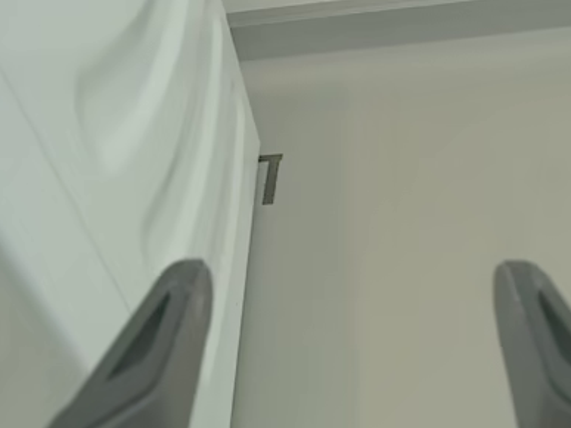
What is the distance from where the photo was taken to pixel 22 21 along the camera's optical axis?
12.65 inches

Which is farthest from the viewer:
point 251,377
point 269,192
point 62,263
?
point 269,192

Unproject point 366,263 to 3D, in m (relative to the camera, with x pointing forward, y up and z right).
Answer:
(0.696, -0.047, 0.076)

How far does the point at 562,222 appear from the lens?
27.08 inches

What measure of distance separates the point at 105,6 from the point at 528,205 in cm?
46.3

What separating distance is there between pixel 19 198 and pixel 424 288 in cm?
43.4

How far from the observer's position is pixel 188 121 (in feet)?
1.856

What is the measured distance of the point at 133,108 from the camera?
44.8 cm

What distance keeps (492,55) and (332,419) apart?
1.871 ft

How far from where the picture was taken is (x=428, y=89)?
2.960ft

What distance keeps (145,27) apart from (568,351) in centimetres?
43.9

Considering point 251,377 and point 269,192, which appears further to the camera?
point 269,192

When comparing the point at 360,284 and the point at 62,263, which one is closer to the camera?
the point at 62,263

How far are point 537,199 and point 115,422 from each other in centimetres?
69.4

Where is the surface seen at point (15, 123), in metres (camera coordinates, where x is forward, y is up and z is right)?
(0.304, 0.037, -0.111)

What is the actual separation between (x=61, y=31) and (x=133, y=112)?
0.303 feet

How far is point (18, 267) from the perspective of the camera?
0.295 m

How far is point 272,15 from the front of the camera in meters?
0.926

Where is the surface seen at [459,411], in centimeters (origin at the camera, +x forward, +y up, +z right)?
(55.1, -15.4, 13.5)

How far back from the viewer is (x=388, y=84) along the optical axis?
930 millimetres

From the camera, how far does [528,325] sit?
0.099 meters

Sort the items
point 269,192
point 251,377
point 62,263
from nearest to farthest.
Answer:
point 62,263 < point 251,377 < point 269,192
